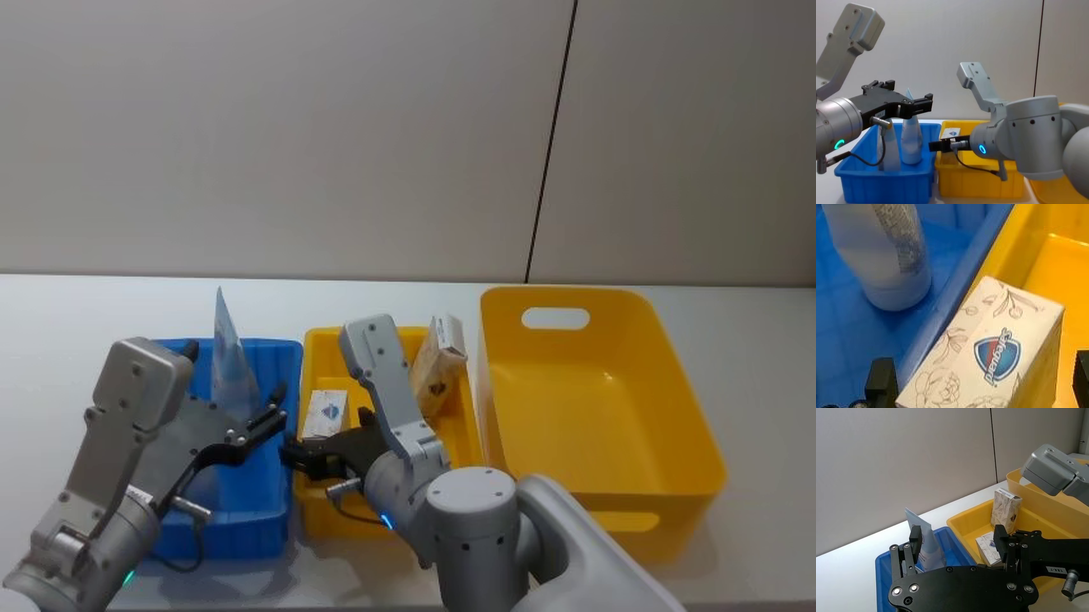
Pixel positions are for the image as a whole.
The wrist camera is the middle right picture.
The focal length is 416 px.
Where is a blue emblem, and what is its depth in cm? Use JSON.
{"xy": [983, 360], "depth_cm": 12.9}
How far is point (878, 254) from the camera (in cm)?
21.8
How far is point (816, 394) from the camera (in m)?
0.243
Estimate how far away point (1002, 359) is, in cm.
12.9
